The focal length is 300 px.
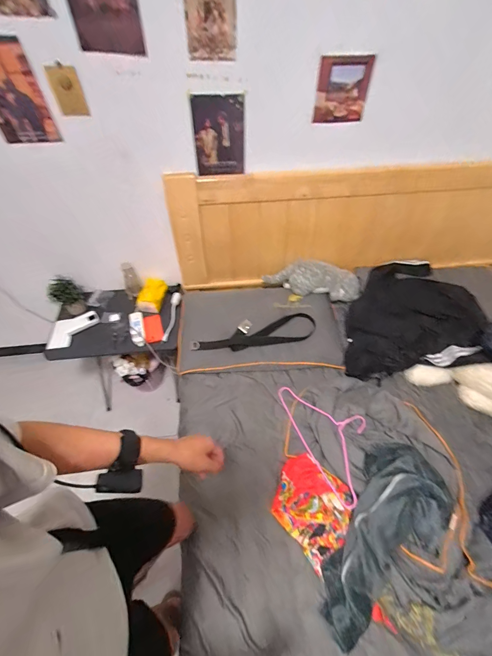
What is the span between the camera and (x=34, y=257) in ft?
4.903

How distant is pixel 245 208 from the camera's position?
123.6cm

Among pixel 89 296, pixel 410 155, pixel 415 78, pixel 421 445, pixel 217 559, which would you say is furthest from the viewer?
pixel 89 296

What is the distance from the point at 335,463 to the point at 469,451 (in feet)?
1.634

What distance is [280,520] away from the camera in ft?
2.982

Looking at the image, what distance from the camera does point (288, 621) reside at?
754 mm

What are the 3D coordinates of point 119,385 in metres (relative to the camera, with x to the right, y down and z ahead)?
(-0.719, 0.330, 1.733)

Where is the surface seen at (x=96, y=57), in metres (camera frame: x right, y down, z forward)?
(-0.414, -0.752, 0.870)

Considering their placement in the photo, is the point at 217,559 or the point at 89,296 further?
the point at 89,296

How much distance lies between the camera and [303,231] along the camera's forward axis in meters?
1.358

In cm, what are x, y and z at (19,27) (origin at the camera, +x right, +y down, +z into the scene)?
(-63.3, -84.3, 88.6)

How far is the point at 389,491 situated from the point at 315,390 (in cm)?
40.7

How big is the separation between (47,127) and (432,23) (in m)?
1.286

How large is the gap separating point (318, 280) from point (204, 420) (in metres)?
0.752

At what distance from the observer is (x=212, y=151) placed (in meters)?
1.106

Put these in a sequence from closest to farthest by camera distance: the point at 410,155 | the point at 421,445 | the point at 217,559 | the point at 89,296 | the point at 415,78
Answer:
the point at 217,559, the point at 421,445, the point at 415,78, the point at 410,155, the point at 89,296

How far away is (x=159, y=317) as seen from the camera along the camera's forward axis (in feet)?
4.721

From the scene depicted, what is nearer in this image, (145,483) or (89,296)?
(145,483)

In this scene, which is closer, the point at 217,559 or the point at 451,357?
the point at 217,559

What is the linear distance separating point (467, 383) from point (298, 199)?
961 mm

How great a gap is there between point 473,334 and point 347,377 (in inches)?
19.69

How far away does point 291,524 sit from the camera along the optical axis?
2.946 ft

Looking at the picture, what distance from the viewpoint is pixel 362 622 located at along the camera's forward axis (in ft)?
2.440
